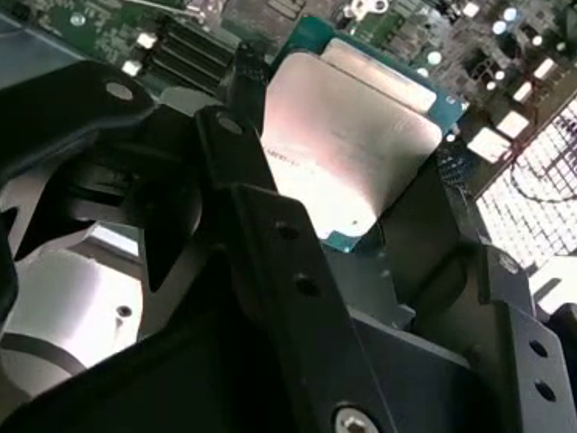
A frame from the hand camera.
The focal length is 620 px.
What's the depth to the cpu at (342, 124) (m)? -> ~0.144 m
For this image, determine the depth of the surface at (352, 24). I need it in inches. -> ~14.0 in
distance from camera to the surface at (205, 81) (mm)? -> ~377 mm
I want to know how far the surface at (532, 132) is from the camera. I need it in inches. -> ~14.4 in
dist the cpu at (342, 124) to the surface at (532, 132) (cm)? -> ~26.1 cm
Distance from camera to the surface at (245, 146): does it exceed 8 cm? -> yes
